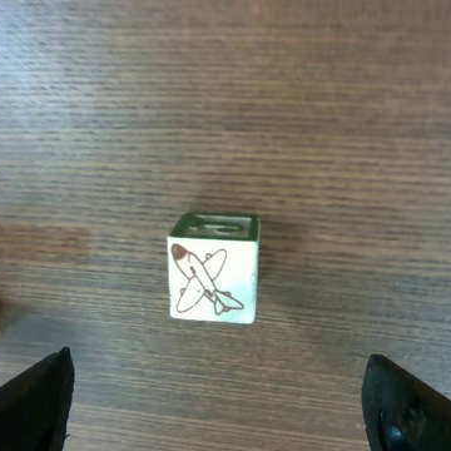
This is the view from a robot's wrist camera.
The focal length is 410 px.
**Ignore everything else; how wide is the aeroplane cube at <214, 238>? No need to be exact. Answer in a sentence.**
The real width of the aeroplane cube at <214, 238> is roughly 0.03 m.

**If I'm looking through this camera, how far away is the aeroplane cube at <214, 238>? No need to be exact. Answer in a sentence.**
In this image, the depth of the aeroplane cube at <214, 238> is roughly 0.13 m.

